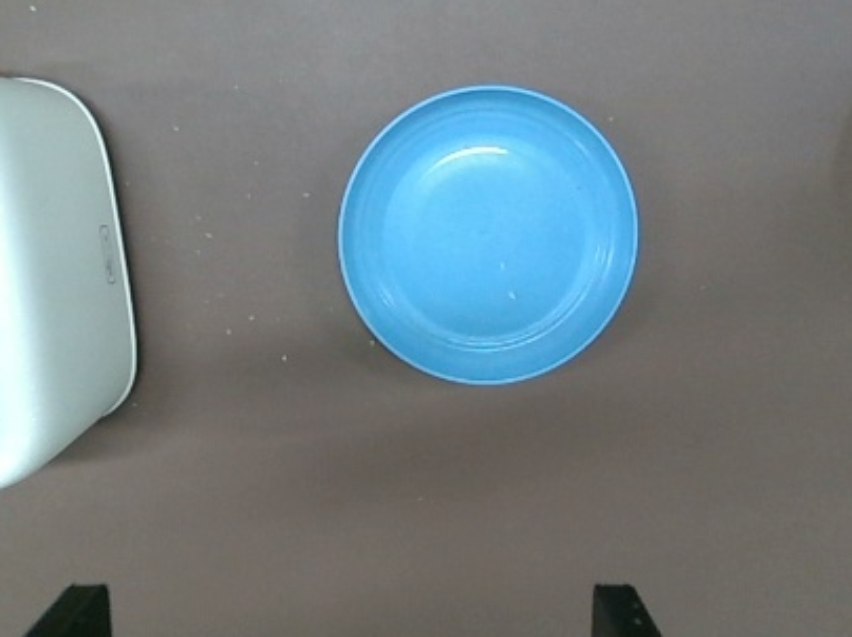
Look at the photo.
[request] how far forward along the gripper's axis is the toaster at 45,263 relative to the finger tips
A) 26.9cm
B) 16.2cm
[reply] A)
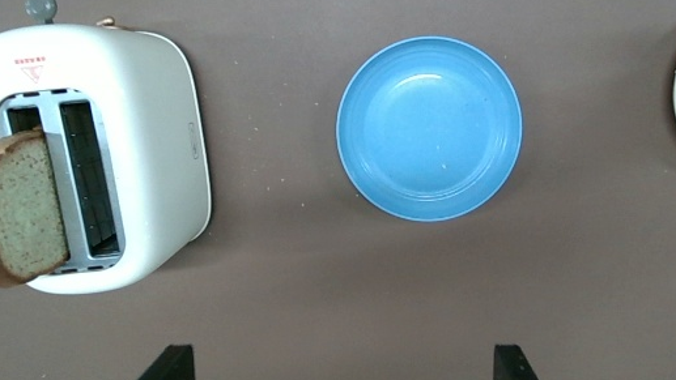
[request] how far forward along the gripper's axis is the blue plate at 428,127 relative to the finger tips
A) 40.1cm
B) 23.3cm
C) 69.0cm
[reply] A)
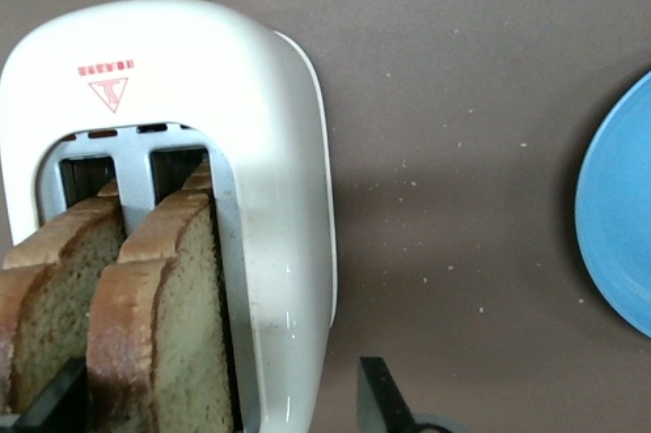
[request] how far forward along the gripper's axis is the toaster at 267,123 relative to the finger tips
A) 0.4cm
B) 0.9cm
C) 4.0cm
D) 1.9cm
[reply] C)
